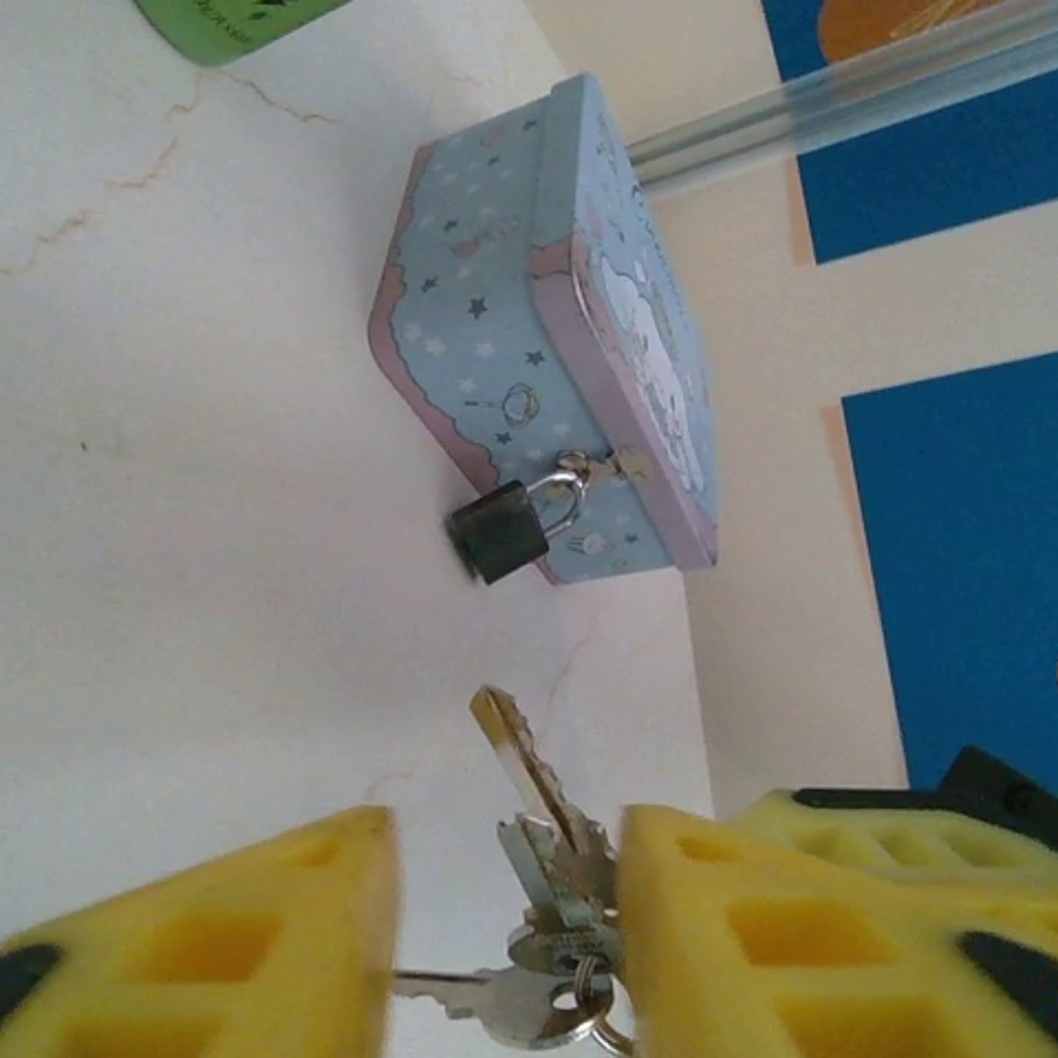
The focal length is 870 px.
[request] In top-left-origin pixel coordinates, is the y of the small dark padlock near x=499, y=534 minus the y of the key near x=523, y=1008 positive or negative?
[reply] negative
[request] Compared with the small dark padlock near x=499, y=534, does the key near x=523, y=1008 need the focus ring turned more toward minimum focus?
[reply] yes
